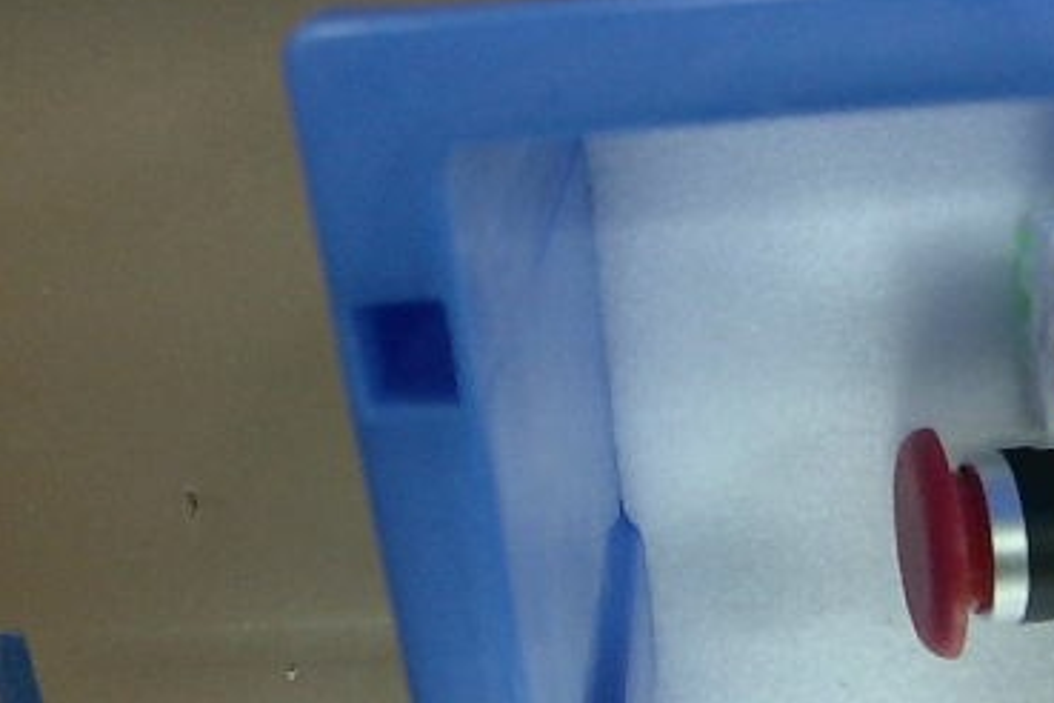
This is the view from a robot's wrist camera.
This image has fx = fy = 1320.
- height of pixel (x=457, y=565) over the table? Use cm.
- Its height is 13.8 cm.
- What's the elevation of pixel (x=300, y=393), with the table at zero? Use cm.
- Its height is 0.0 cm.
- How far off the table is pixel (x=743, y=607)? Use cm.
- It's 3.0 cm up.
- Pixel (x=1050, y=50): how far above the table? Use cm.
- It's 13.9 cm up.
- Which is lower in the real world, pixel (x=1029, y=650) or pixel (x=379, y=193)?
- It's pixel (x=1029, y=650).
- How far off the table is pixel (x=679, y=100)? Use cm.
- It's 13.9 cm up.
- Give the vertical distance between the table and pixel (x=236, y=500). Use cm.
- Its height is 0.0 cm.
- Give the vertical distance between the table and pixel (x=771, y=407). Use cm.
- Its height is 3.0 cm.
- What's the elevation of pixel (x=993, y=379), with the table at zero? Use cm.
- Its height is 3.0 cm.
